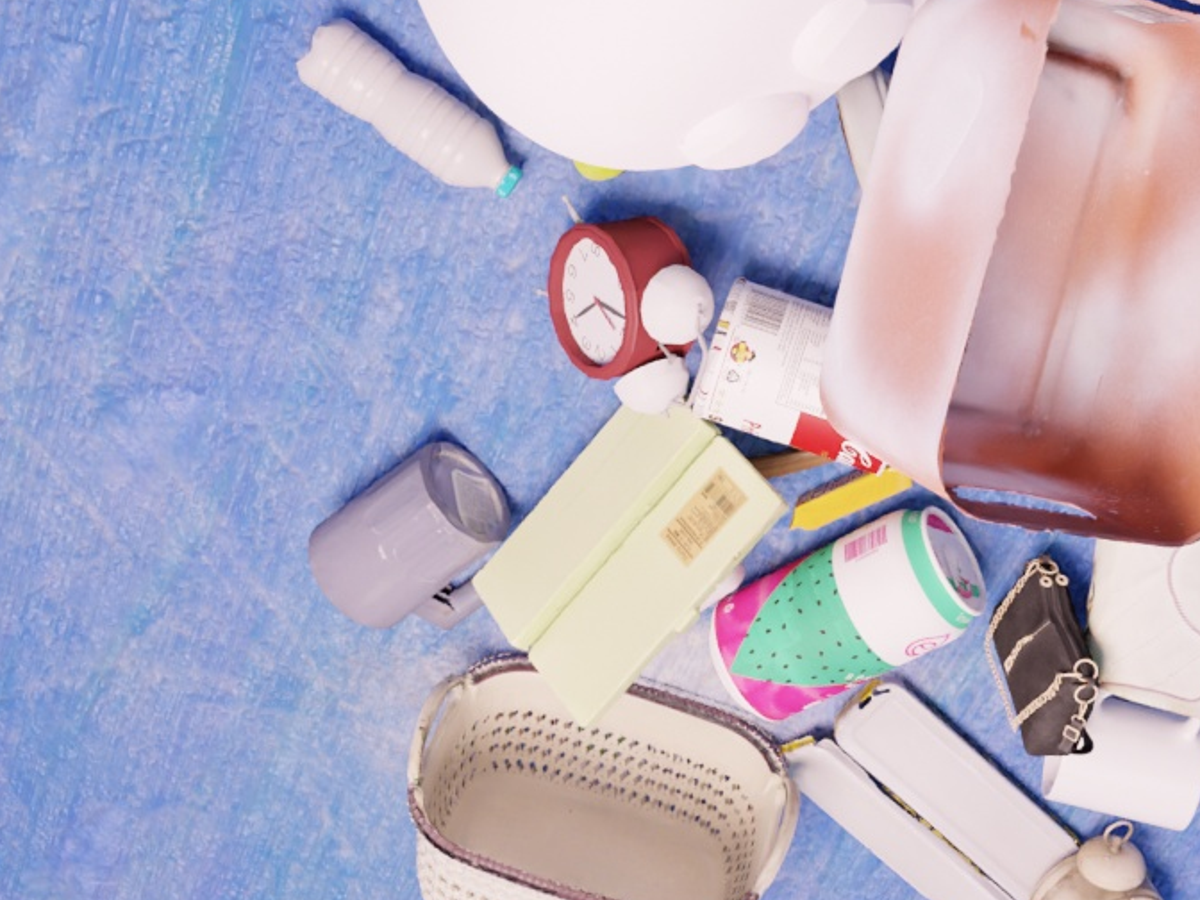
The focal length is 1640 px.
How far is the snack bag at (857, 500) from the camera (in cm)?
103.2
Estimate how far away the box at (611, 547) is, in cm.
99.6
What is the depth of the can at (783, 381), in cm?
96.5
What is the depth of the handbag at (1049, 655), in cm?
101.5
